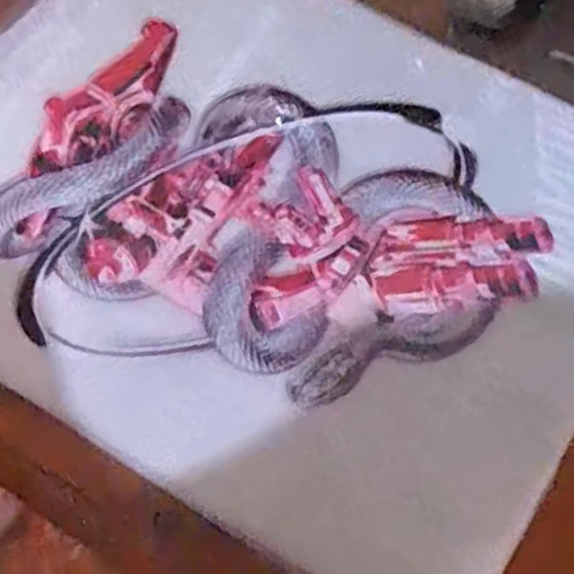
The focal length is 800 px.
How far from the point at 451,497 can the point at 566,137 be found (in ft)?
0.79

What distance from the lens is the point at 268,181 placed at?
1.639 feet

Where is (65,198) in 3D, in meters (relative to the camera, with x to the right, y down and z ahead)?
(-0.139, -0.054, 0.488)

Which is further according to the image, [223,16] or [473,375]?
[223,16]

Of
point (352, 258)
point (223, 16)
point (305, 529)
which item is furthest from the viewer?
point (223, 16)

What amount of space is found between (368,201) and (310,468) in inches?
6.58

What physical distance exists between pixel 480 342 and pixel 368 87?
7.09 inches

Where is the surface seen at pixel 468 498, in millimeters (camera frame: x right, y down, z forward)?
(96, 113, 429)

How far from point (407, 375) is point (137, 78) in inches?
10.22

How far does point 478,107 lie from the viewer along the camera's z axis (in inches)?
20.68

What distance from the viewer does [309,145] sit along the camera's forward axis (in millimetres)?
508

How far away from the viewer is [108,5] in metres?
0.54

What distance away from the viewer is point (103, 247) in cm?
47.7

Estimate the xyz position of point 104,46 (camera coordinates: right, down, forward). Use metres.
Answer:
(-0.124, -0.161, 0.535)

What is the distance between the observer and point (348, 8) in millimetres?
553

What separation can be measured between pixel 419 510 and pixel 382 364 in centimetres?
8.3

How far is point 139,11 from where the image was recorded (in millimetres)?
543

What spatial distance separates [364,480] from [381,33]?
295 millimetres

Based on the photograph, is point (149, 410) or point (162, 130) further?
point (162, 130)

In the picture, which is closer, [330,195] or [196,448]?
[196,448]

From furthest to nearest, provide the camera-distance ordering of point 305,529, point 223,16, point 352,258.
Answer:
1. point 223,16
2. point 352,258
3. point 305,529

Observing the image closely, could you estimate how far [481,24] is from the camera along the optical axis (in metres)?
0.55

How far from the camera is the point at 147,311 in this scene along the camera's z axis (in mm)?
463
